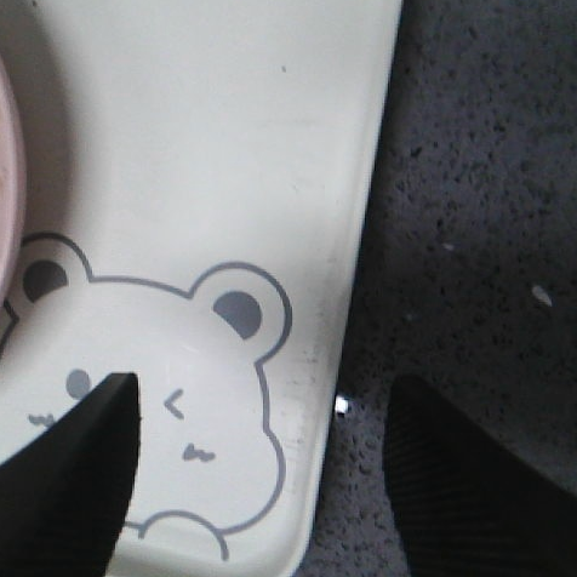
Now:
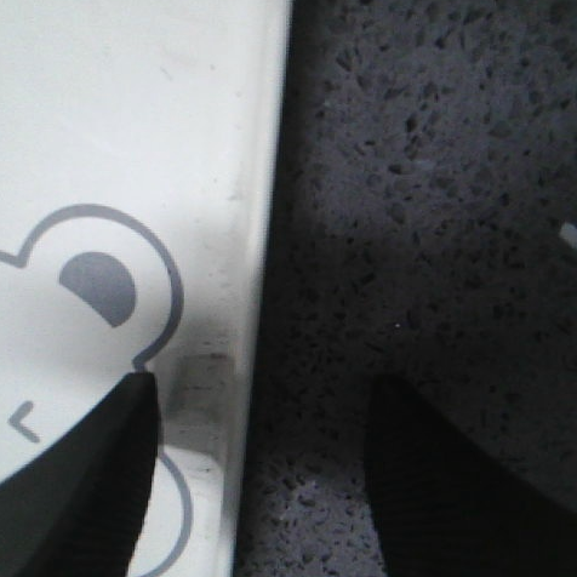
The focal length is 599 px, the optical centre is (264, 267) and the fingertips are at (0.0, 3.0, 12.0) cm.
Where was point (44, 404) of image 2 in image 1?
[189, 391]
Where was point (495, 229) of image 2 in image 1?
[492, 287]
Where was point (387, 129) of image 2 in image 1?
[425, 225]
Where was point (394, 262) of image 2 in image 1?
[428, 305]
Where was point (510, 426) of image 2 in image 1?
[505, 417]
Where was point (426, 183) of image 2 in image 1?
[449, 258]
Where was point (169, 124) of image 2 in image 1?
[294, 216]
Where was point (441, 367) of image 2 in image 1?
[459, 376]
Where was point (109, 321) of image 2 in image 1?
[241, 336]
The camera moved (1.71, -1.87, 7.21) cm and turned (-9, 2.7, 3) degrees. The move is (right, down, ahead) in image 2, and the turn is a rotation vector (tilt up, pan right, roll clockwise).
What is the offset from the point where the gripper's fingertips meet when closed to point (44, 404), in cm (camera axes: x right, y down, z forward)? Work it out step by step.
Match in image 1: (189, 391)
Lens distortion: small
Corrected for the turn = (189, 391) rotated by (9, -2.7, -3) degrees = (166, 300)
Disparity in x = 166 − 44 = 122 px
Pixels from centre = 166 − 264 = -98 px
Depth = (focal length × move right − pixels from centre × move ahead) ÷ disparity = (599 × 1.71 − (-98) × 7.21) ÷ 122 = (1024.29 − (-706.58)) ÷ 122 = 1730.87 ÷ 122 = 14.2 cm
Right of the camera = (x − centre x) × depth ÷ focal length = (44 − 264) × 14.2 ÷ 599 = -5.2 cm
Down from the camera = (y − centre y) × depth ÷ focal length = (404 − 267) × 14.2 ÷ 599 = 3.2 cm
From the fingertips = (right, down, depth) − fingertips = (-5.2, 3.2, 14.2) − (0.0, 3.0, 12.0) = (-5.2, 0.2, 2.2) cm
If I closed now, would that point be between the fingertips? no
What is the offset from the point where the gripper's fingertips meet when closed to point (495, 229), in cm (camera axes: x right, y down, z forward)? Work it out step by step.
Match in image 1: (492, 287)
Lens distortion: small
Corrected for the turn = (492, 287) rotated by (9, -2.7, -3) degrees = (460, 182)
Disparity in y = 182 − 229 = -47 px
Pixels from centre = 182 − 267 = -85 px
Depth = (focal length × move down − pixels from centre × move ahead) ÷ disparity = (599 × (-1.87) − (-85) × 7.21) ÷ (-47) = (-1120.13 − (-612.85)) ÷ (-47) = -507.28 ÷ (-47) = 10.8 cm
Right of the camera = (x − centre x) × depth ÷ focal length = (495 − 264) × 10.8 ÷ 599 = 4.2 cm
Down from the camera = (y − centre y) × depth ÷ focal length = (229 − 267) × 10.8 ÷ 599 = -0.7 cm
From the fingertips = (right, down, depth) − fingertips = (4.2, -0.7, 10.8) − (0.0, 3.0, 12.0) = (4.2, -3.7, -1.2) cm
If I closed now, would that point be between the fingertips? no
